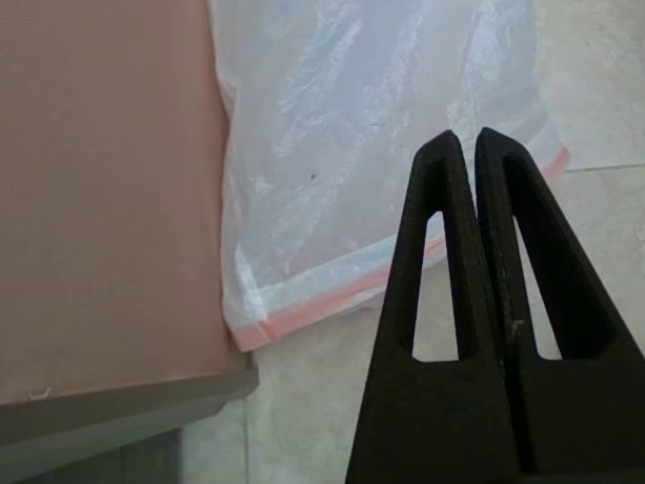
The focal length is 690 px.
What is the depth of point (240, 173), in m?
0.570
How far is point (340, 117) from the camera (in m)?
0.580
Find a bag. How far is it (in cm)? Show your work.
Position in the image: (377, 46)
Edge pixels: (223, 98), (534, 82)
Apparent span = √((534 - 223)² + (98 - 82)²) = 311 px
Real span ≈ 27.0 cm
Distance = focal length · real span / apparent span = 690 · 27.0 / 311 = 59.9 cm
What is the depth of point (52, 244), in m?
0.330
